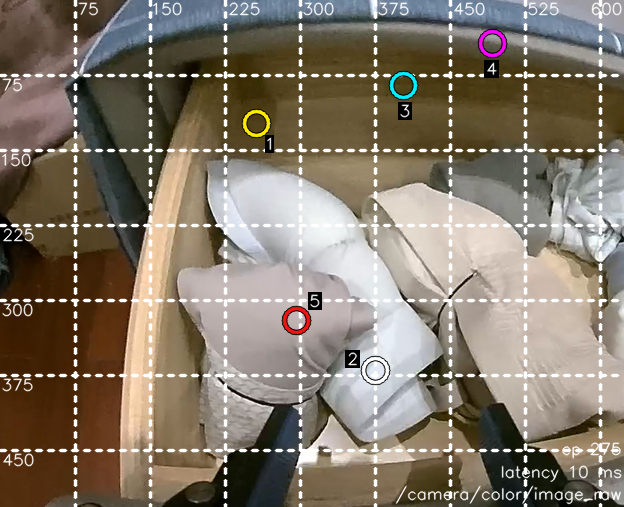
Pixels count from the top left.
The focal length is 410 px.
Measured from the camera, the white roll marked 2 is 159 millimetres away.
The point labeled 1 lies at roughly 312 millimetres from the camera.
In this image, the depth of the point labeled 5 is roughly 139 millimetres.
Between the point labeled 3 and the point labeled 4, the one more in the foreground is the point labeled 4.
